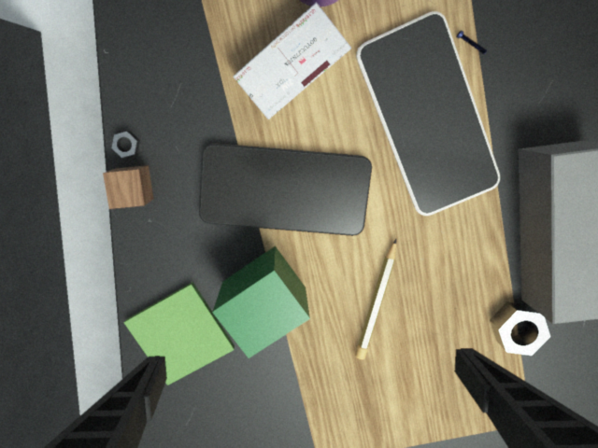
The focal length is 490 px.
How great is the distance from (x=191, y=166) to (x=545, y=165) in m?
0.277

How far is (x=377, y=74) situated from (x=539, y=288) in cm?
21.8

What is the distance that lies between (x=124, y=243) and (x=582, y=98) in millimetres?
401

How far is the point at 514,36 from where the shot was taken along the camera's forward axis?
0.402 metres

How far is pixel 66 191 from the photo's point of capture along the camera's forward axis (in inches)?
42.95

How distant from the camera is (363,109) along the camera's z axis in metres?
0.409

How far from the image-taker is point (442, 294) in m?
0.448

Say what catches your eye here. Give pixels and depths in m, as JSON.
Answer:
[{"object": "tile", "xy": [180, 332], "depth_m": 0.441}, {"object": "box", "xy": [292, 61], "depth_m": 0.360}, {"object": "phone", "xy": [284, 189], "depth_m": 0.413}, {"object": "block", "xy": [262, 302], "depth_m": 0.372}, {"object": "cube", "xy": [128, 187], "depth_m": 0.388}, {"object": "nut", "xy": [119, 147], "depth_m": 0.403}]

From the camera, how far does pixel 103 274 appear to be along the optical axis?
1138 mm

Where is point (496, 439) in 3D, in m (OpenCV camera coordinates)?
(0.188, 0.206, 0.486)

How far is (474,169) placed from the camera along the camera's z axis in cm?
41.5

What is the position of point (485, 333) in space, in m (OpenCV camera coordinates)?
(0.168, 0.099, 0.458)

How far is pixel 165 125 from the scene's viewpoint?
1.336 ft

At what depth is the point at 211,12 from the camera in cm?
38.7

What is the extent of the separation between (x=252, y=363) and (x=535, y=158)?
0.973ft
